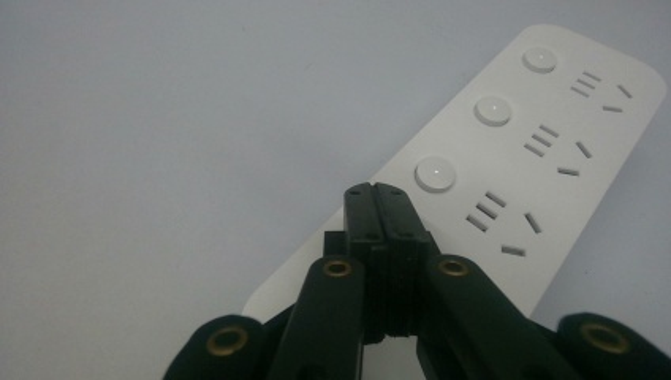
camera-to-strip near (546, 149) minus camera-to-pixel (473, 266)?
[A] 3 centimetres
[B] 7 centimetres
[B]
Which is at a greater distance from the camera, pixel (371, 233) or pixel (132, 40)?
[A] pixel (371, 233)
[B] pixel (132, 40)
[B]
Say the depth of pixel (401, 22).
[A] 48 centimetres
[B] 23 centimetres
[C] 11 centimetres
[B]
Pixel (511, 113) closer than 10 centimetres to the lens?
[A] No
[B] Yes
[A]
